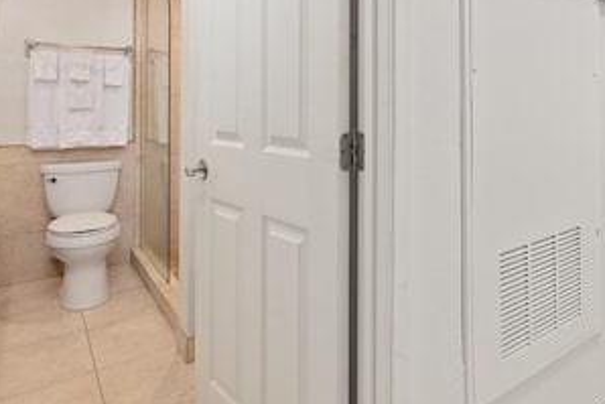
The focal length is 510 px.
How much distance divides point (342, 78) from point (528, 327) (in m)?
0.87

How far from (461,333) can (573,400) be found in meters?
0.63

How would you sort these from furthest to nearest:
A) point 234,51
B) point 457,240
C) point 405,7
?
point 234,51
point 457,240
point 405,7

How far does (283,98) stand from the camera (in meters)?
1.32

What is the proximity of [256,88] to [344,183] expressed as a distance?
16.9 inches

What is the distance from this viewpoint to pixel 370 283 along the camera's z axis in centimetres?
116

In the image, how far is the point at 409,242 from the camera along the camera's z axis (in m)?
1.13

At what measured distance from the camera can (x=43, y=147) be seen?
12.0ft

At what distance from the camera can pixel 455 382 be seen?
4.16 feet

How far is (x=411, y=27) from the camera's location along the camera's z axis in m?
1.06

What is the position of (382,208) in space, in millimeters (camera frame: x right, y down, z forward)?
(185, 8, 1112)

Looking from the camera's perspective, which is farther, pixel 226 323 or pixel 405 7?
pixel 226 323

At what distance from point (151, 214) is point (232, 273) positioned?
87.7 inches

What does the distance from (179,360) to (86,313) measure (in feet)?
2.94

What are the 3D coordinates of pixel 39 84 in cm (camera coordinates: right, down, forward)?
(-169, -81, 358)

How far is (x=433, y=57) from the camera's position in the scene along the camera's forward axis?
112 cm

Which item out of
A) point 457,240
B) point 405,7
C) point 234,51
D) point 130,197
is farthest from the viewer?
point 130,197

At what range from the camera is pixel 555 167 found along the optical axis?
1388 mm

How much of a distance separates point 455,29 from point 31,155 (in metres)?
3.31

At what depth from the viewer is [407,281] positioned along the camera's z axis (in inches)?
44.9

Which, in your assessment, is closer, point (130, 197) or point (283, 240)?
point (283, 240)

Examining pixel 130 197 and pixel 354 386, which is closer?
pixel 354 386

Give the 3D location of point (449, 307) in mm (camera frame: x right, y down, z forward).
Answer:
(368, 250, 1237)
